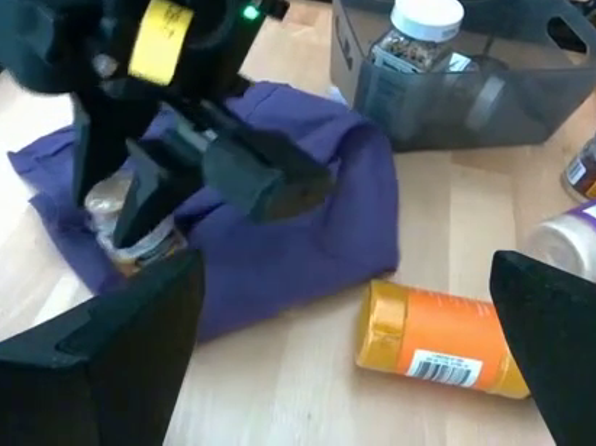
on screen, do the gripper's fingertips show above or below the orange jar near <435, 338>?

above

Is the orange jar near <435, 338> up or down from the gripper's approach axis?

down

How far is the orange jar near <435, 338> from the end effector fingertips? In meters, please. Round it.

approximately 0.15 m

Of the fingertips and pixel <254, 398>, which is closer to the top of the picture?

the fingertips

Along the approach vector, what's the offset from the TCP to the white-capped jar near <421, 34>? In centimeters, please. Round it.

approximately 22 cm

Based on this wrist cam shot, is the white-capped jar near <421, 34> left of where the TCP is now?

no

